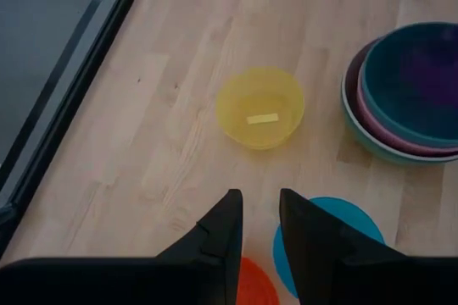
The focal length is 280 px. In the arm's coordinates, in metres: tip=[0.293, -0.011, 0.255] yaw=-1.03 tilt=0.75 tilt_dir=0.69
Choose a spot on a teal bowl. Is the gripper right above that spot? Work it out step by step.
Teal bowl: pixel (435, 77)
Spot straight below the gripper: (275, 247)
Error right in the image ≈ 0.181 m
Error up in the image ≈ 0.164 m
Image right, in the arm's axes = (cos(yaw), sin(yaw)) = (cos(-1.03), sin(-1.03)) = (0.515, -0.857)
Image up, in the arm's axes = (-sin(yaw), cos(yaw)) = (0.857, 0.515)
Move = error right × image right + error up × image up = 0.181 × (0.515, -0.857) + 0.164 × (0.857, 0.515) = (0.234, -0.071) m
New position = tip + move = (0.293, -0.011) + (0.234, -0.071) = (0.527, -0.082) m
Length of the move = √(0.234² + (-0.071)²) = 0.245 m
Lined up (within 0.02 m)? 0.245 ≥ 0.02, so no
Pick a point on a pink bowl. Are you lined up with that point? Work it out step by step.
Pink bowl: pixel (381, 132)
Spot straight below the gripper: (275, 247)
Error right in the image ≈ 0.120 m
Error up in the image ≈ 0.111 m
Image right, in the arm's axes = (cos(yaw), sin(yaw)) = (cos(-1.03), sin(-1.03)) = (0.515, -0.857)
Image up, in the arm's axes = (-sin(yaw), cos(yaw)) = (0.857, 0.515)
Move = error right × image right + error up × image up = 0.120 × (0.515, -0.857) + 0.111 × (0.857, 0.515) = (0.157, -0.046) m
New position = tip + move = (0.293, -0.011) + (0.157, -0.046) = (0.450, -0.057) m
Length of the move = √(0.157² + (-0.046)²) = 0.164 m
Lined up (within 0.02 m)? 0.164 ≥ 0.02, so no
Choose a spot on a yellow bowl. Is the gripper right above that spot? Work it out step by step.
Yellow bowl: pixel (259, 104)
Spot straight below the gripper: (275, 247)
Error right in the image ≈ -0.013 m
Error up in the image ≈ 0.204 m
Image right, in the arm's axes = (cos(yaw), sin(yaw)) = (cos(-1.03), sin(-1.03)) = (0.515, -0.857)
Image up, in the arm's axes = (-sin(yaw), cos(yaw)) = (0.857, 0.515)
Move = error right × image right + error up × image up = -0.013 × (0.515, -0.857) + 0.204 × (0.857, 0.515) = (0.168, 0.116) m
New position = tip + move = (0.293, -0.011) + (0.168, 0.116) = (0.461, 0.105) m
Length of the move = √(0.168² + 0.116²) = 0.204 m
Lined up (within 0.02 m)? 0.204 ≥ 0.02, so no
